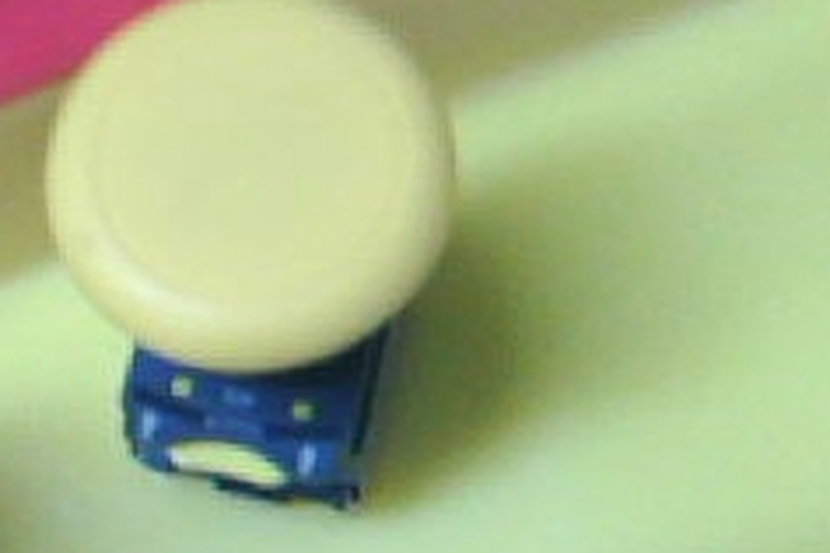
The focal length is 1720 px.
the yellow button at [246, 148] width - 1.5 inches
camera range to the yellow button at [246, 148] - 6.3 inches
